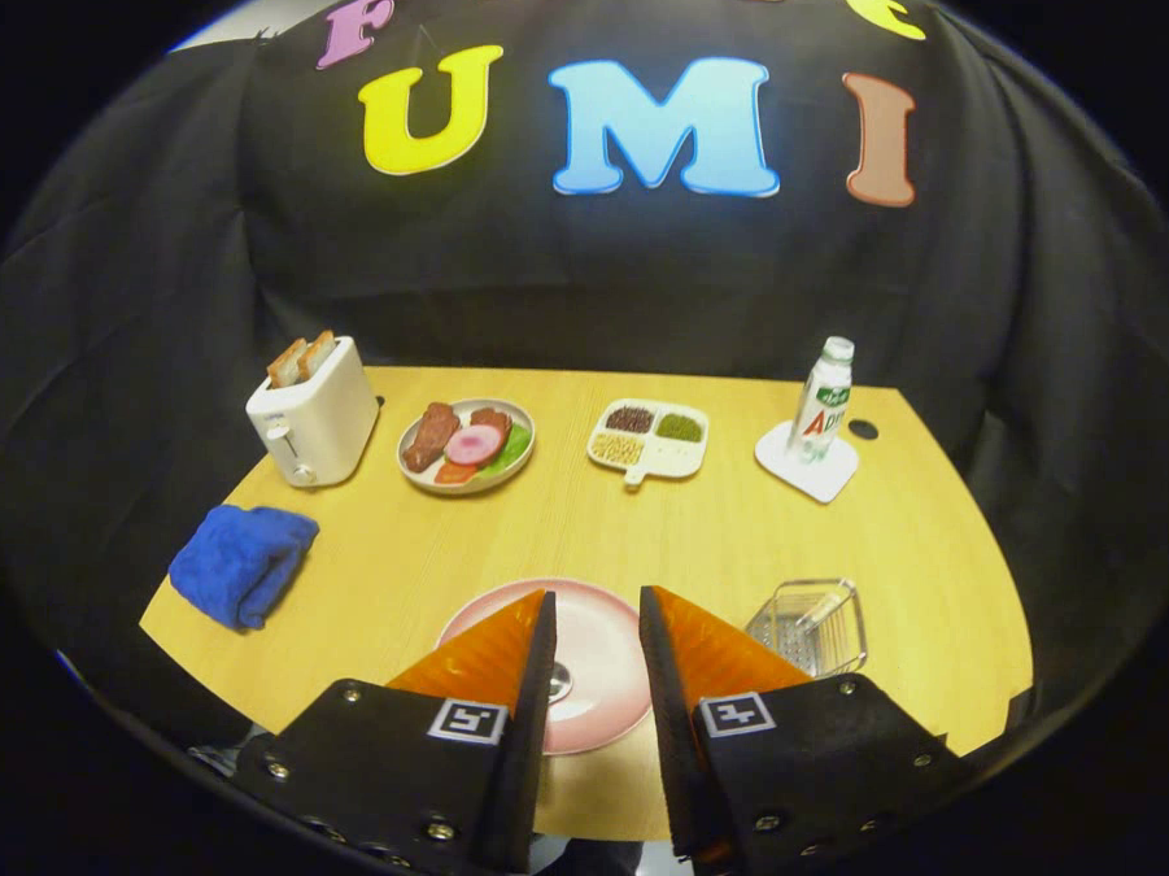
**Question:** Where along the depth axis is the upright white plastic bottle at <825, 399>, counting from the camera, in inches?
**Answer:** 18.0 inches

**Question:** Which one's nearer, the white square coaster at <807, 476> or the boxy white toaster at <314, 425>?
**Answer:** the boxy white toaster

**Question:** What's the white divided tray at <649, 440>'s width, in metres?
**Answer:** 0.158 metres

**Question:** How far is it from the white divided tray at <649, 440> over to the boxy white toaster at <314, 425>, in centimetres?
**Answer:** 44.3 centimetres

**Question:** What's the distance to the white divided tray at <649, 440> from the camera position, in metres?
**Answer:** 0.570 metres

